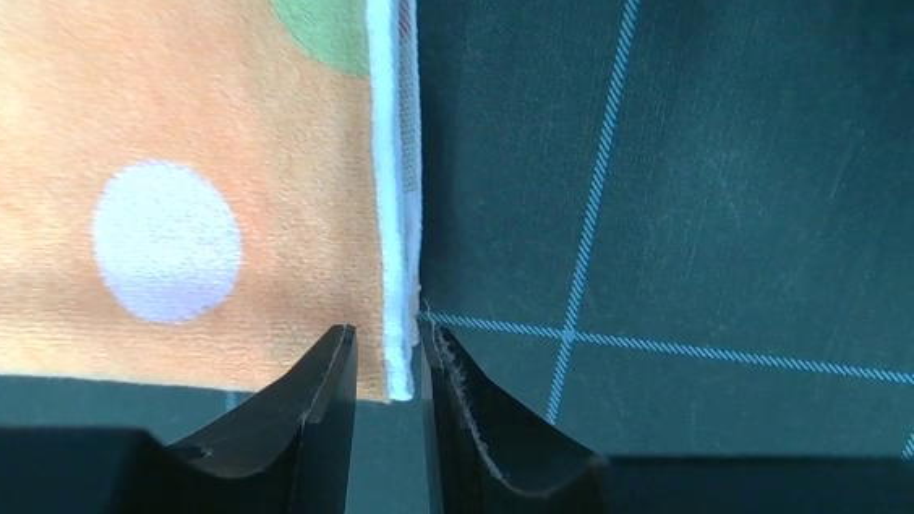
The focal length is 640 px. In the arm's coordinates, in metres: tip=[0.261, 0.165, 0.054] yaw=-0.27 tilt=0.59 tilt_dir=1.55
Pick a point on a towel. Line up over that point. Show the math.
Towel: at (148, 119)
Where the gripper would land: (397, 318)
Error right in the picture: about -0.066 m
Error up in the picture: about 0.049 m
Picture right, in the arm's axes = (cos(yaw), sin(yaw)) = (cos(-0.27), sin(-0.27)) = (0.964, -0.267)
Picture up, in the arm's axes = (-sin(yaw), cos(yaw)) = (0.267, 0.964)
Move = error right * picture right + error up * picture up = -0.066 * (0.964, -0.267) + 0.049 * (0.267, 0.964) = (-0.051, 0.065) m
Goal = tip + move = (0.261, 0.165) + (-0.051, 0.065) = (0.210, 0.230) m
Distance to move = sqrt((-0.051)^2 + 0.065^2) = 0.083 m
Lined up already (within 0.02 m)? 0.083 >= 0.02, so no
